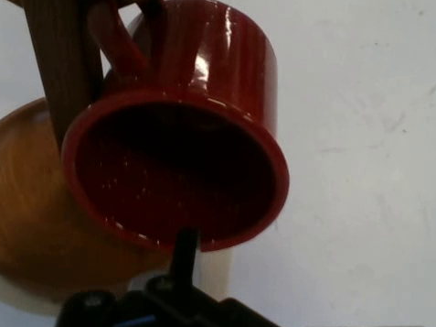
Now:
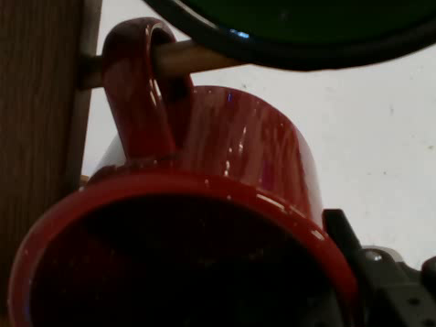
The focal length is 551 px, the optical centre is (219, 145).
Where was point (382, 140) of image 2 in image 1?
[374, 15]
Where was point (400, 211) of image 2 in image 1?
[390, 75]
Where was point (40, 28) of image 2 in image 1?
out of view
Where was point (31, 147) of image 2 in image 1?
[62, 68]
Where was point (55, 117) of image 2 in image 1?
[73, 45]
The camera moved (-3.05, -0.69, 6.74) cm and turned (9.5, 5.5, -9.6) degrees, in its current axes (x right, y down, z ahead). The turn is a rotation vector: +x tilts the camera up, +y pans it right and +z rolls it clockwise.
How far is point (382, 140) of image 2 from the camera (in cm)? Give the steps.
Same point in image 1: (374, 15)
Lens distortion: small
With the camera's turn undone = (374, 15) rotated by (-9.5, -5.5, 9.6) degrees = (327, 132)
Disparity in x = 327 - 382 = -55 px
Pixels from centre = 327 - 219 = 108 px
Depth = (focal length × move right - pixels from centre × move ahead) / disparity = (551 × (-3.05) - 108 × 6.74) / (-55) = (-1680.55 - 727.92) / (-55) = -2408.47 / (-55) = 43.8 cm
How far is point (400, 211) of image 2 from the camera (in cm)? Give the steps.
Same point in image 1: (390, 75)
Lens distortion: small
With the camera's turn undone = (390, 75) rotated by (-9.5, -5.5, 9.6) degrees = (335, 191)
Disparity in x = 335 - 400 = -65 px
Pixels from centre = 335 - 219 = 116 px
Depth = (focal length × move right - pixels from centre × move ahead) / disparity = (551 × (-3.05) - 116 × 6.74) / (-65) = (-1680.55 - 781.84) / (-65) = -2462.39 / (-65) = 37.9 cm
